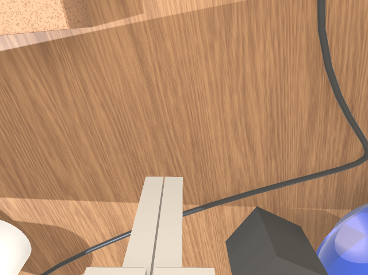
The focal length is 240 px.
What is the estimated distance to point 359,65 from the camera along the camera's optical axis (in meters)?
0.17

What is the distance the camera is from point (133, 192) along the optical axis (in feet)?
0.70

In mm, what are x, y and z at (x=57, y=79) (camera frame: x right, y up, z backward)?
(-89, 41, -170)

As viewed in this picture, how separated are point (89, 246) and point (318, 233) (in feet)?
0.75

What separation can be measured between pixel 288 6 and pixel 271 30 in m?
0.02

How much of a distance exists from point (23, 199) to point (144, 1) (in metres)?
0.20

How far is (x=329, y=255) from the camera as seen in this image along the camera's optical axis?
9.40 inches

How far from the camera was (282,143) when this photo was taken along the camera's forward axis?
0.635 feet

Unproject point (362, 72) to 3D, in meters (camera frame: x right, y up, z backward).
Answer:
(0.125, 0.046, -0.169)

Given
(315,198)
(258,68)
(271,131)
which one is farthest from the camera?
(315,198)

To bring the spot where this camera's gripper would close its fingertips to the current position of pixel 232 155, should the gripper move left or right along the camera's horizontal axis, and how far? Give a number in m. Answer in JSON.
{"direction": "right", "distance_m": 0.051}

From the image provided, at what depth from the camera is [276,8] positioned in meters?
0.15

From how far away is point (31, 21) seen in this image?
12.0 cm

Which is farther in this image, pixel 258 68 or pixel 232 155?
pixel 232 155

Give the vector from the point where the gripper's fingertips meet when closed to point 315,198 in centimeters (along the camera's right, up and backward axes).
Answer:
(13.1, -2.5, -7.4)

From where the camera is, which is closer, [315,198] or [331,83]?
[331,83]

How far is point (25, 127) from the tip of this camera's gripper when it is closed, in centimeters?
12.5

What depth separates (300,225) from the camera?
0.23 meters

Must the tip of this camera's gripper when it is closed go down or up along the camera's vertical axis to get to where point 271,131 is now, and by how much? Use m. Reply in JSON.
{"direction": "up", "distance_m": 0.036}

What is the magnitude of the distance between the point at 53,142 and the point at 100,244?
11.4 centimetres

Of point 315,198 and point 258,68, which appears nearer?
point 258,68

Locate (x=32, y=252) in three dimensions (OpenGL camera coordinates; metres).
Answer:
(-0.155, -0.119, -0.247)

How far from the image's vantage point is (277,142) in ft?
0.63

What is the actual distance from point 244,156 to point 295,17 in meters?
0.10

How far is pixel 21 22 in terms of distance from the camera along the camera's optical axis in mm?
121

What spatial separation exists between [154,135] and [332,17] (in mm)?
144

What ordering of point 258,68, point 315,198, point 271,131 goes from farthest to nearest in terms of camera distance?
point 315,198, point 271,131, point 258,68
